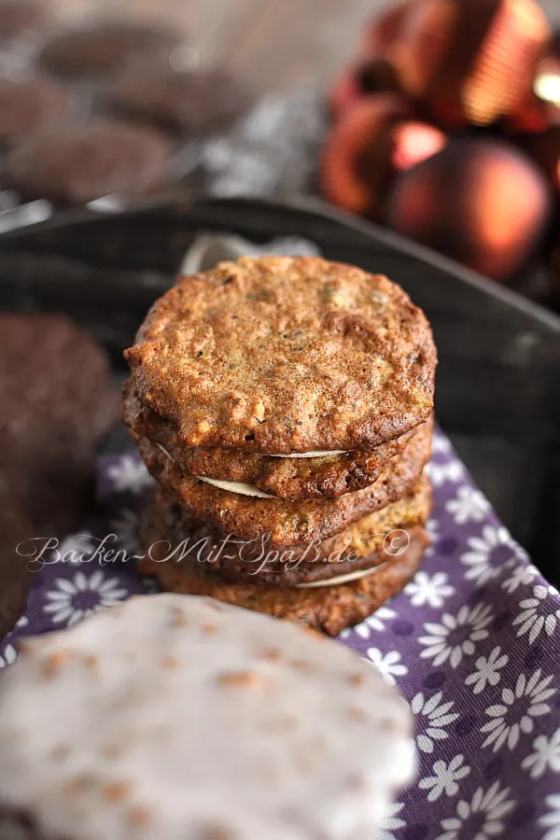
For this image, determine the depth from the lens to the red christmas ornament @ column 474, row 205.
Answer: 47.3cm
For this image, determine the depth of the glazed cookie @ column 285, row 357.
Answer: 32.9cm
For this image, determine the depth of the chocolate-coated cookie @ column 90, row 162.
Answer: 55.7cm
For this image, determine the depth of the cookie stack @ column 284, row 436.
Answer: 31.2cm
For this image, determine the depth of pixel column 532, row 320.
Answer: 44.0cm
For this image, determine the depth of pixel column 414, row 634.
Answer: 35.0cm
